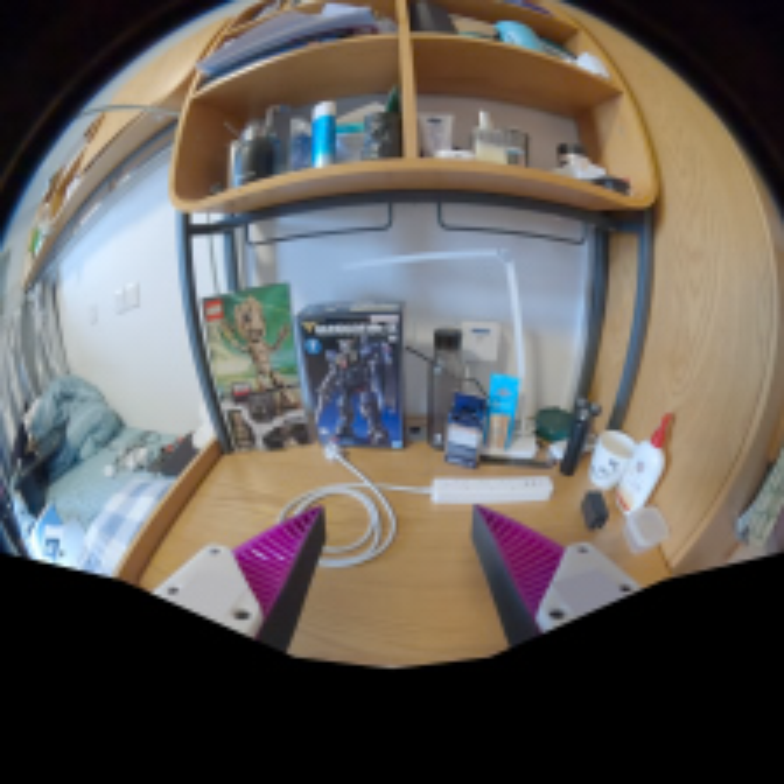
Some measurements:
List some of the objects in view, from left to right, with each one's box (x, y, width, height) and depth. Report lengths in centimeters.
1. dark blue robot box: [298, 301, 104, 147], 55.2 cm
2. white desk lamp: [343, 248, 193, 210], 60.6 cm
3. clear water bottle: [427, 329, 39, 119], 57.8 cm
4. white power strip: [430, 476, 123, 28], 49.4 cm
5. blue small box: [444, 392, 42, 77], 56.5 cm
6. blue small box: [483, 374, 35, 74], 56.6 cm
7. black cylindrical bottle: [560, 399, 42, 77], 47.4 cm
8. black power adapter: [581, 490, 28, 38], 40.8 cm
9. white mug: [588, 430, 49, 60], 49.4 cm
10. white glue bottle: [616, 413, 56, 101], 36.8 cm

